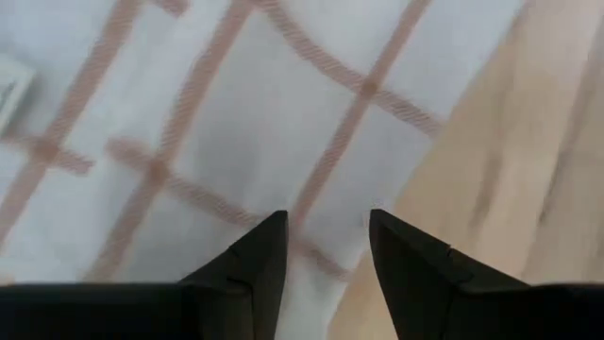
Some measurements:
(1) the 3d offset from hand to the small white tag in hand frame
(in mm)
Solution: 102 mm left, 53 mm up and 5 mm forward from the fingertips.
